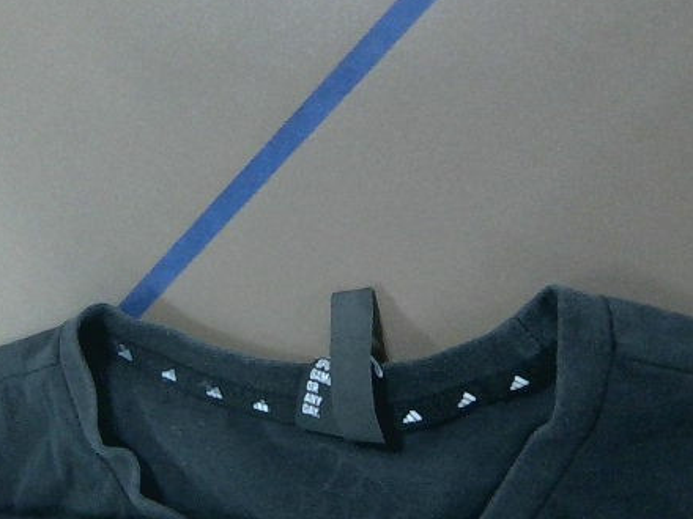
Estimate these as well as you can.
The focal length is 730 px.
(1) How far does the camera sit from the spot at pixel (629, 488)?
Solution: Somewhere near 232 mm.
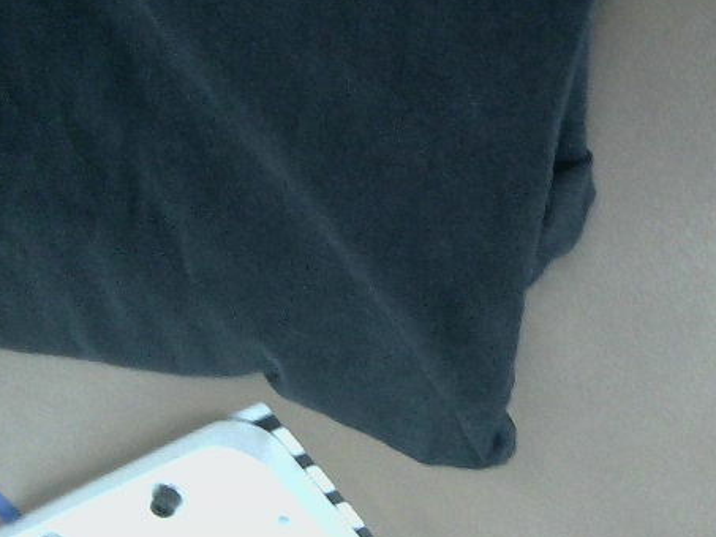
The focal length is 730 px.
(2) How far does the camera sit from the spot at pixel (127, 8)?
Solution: Somewhere near 207 mm.
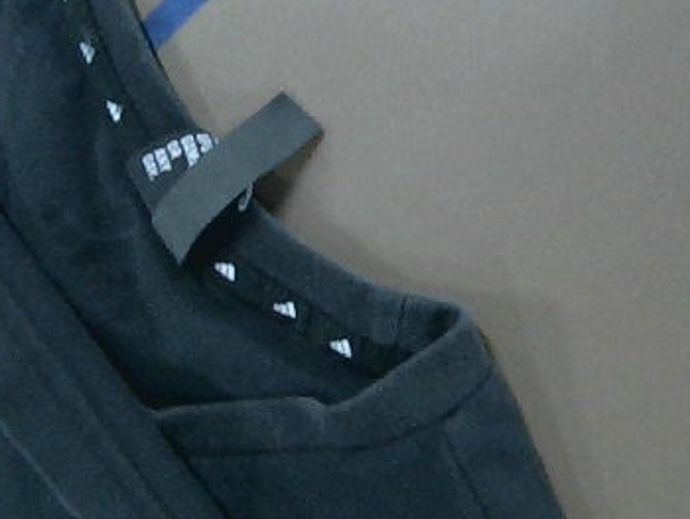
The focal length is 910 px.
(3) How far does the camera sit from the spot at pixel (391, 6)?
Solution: Somewhere near 236 mm.
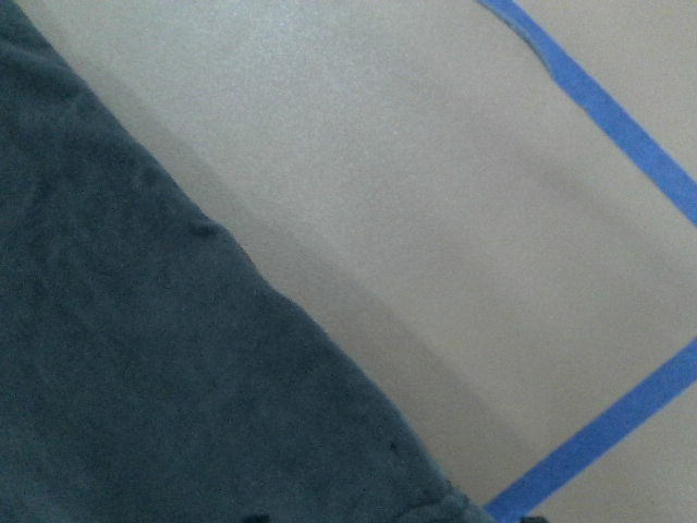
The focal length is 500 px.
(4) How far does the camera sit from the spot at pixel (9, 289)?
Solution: Somewhere near 193 mm.
